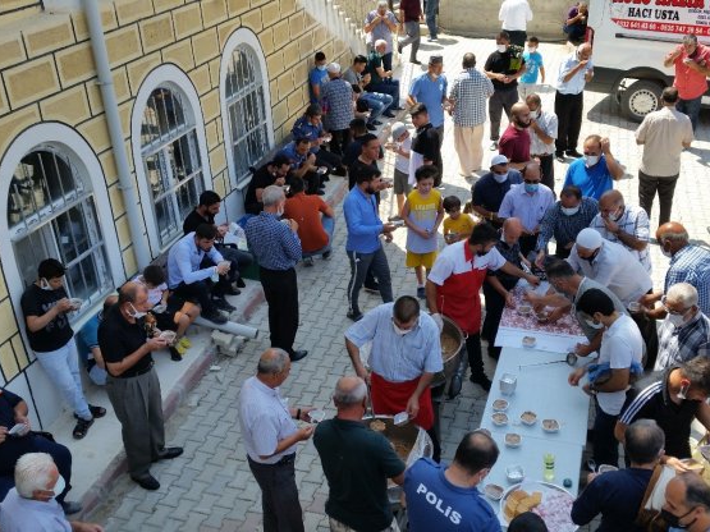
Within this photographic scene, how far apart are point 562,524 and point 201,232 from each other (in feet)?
15.1

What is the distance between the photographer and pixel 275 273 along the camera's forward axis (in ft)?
24.3

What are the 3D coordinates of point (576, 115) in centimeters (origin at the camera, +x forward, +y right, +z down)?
(1215, 357, -242)

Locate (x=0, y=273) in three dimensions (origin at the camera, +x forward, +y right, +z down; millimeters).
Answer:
(6246, -2906, 58)

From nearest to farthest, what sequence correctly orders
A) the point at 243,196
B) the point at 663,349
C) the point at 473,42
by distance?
1. the point at 663,349
2. the point at 243,196
3. the point at 473,42

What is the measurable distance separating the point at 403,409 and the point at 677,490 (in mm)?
2477

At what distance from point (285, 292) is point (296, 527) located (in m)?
2.60

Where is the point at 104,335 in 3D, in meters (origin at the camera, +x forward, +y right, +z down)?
(5.79, -1.91, 0.53)

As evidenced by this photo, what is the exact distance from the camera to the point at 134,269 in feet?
27.0

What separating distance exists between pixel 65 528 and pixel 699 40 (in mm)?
12288

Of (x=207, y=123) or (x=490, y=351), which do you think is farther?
(x=207, y=123)

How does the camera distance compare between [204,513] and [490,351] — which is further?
[490,351]

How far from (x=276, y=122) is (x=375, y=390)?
22.1 feet

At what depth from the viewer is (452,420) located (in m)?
6.97

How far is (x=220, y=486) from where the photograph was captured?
645 centimetres

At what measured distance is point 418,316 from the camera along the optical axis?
18.2 feet

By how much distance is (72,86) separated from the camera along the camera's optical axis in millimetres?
6960

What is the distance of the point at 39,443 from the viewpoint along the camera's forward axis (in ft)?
19.0

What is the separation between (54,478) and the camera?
4550 millimetres

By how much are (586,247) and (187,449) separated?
157 inches

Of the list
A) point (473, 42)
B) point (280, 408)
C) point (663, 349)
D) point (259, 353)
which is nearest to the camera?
point (280, 408)

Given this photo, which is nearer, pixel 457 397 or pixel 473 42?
pixel 457 397

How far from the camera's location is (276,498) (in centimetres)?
530
